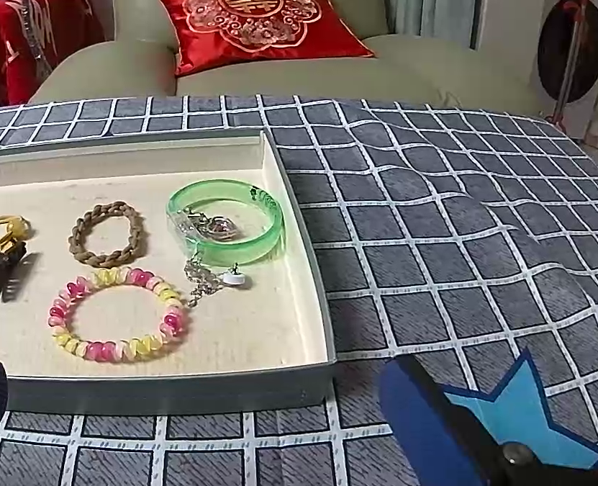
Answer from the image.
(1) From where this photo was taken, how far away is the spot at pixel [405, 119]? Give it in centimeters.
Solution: 45.1 cm, roughly.
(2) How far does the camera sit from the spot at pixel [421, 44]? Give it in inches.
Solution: Looks like 37.7 in.
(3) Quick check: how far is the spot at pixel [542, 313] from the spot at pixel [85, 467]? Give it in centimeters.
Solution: I'd say 27.5 cm.
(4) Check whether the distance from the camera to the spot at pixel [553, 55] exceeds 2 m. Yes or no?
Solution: No.
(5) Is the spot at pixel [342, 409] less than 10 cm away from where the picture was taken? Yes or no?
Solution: No.
